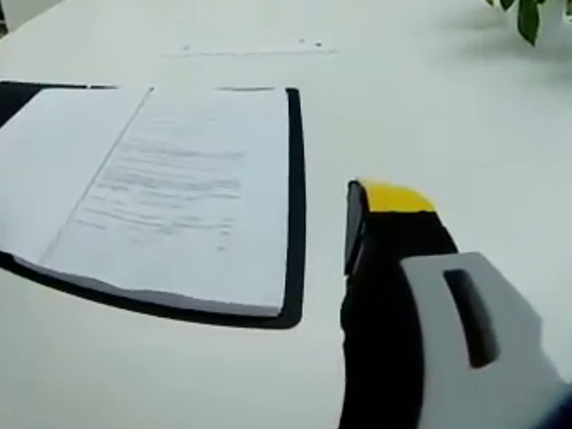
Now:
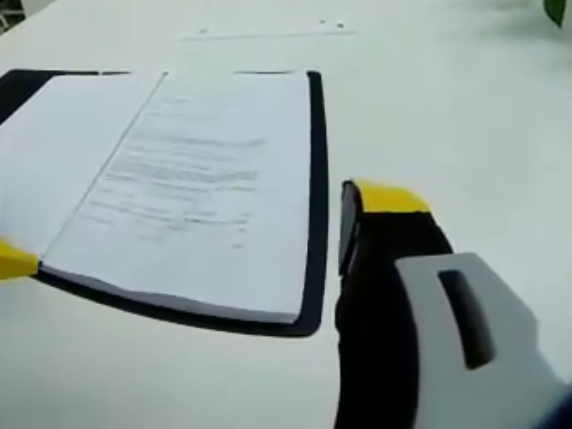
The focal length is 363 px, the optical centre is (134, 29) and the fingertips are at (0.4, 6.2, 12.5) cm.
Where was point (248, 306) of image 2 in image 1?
[234, 301]
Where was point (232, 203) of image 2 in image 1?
[217, 209]
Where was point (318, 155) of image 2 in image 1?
[296, 166]
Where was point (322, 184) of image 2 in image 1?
[300, 193]
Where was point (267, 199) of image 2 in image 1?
[249, 206]
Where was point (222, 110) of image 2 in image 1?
[206, 124]
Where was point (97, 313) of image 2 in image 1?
[91, 310]
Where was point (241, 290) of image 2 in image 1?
[226, 287]
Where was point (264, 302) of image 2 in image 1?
[249, 297]
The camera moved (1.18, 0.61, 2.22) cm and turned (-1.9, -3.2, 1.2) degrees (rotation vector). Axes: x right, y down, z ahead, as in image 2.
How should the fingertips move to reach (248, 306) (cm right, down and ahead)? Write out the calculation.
In image 1: (234, 301)
Lens distortion: significant, but it mostly cancels in the depth
Without the rotation = (234, 301) rotated by (1.9, 3.2, -1.2) degrees = (259, 285)
Disparity in y = 285 - 306 = -21 px
Pixels from centre = 285 - 29 = 256 px
Depth = (focal length · move down - pixels from centre · move ahead) / disparity = (363 · 0.61 - 256 · 2.22) / (-21) = (221.43 - 568.32) / (-21) = -346.89 / (-21) = 16.5 cm
Right of the camera ≈ 6.9 cm
Down from the camera ≈ 16.8 cm
From the fingertips = (right, down, depth) - fingertips = (6.9, 16.8, 16.5) - (0.4, 6.2, 12.5) = (6.5, 10.6, 4.0) cm
Is that point where the fingertips would close? no
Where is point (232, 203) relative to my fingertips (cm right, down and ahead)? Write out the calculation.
In image 1: (217, 209)
Lens distortion: too large to triangulate
Depth by eye ≈ 24.7 cm
Right of the camera ≈ 7.5 cm
Down from the camera ≈ 13.3 cm
From the fingertips = (right, down, depth) - fingertips = (7.5, 13.3, 24.7) - (0.4, 6.2, 12.5) = (7.1, 7.1, 12.2) cm
Is that point where the fingertips would close? no
